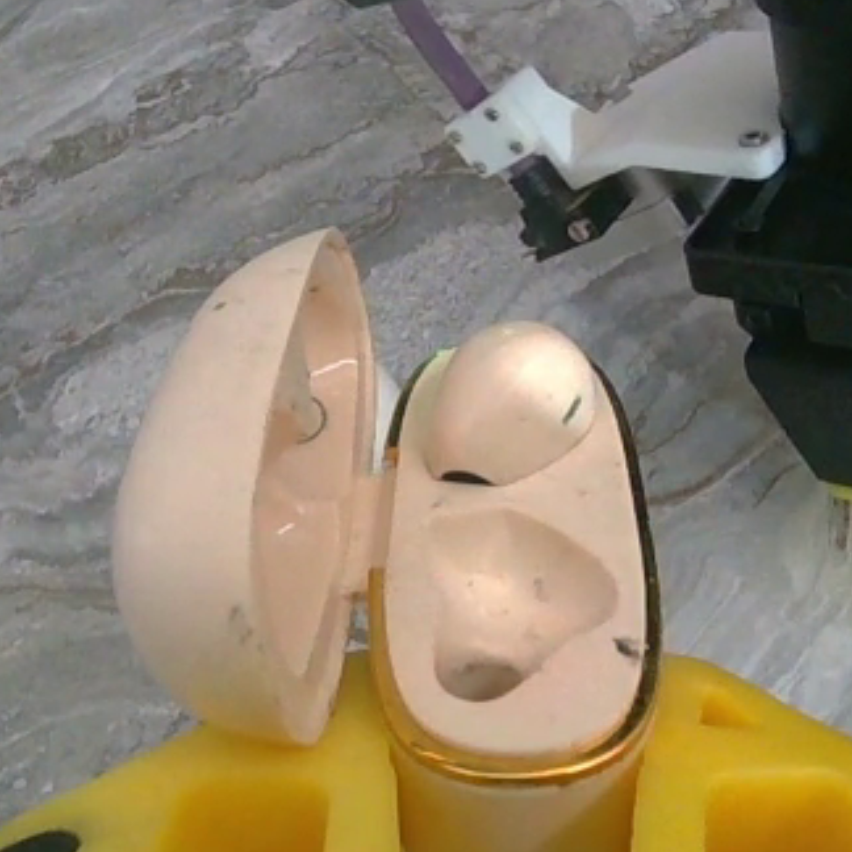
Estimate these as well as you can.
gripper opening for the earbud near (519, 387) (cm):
1.3
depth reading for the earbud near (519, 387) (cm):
8.3
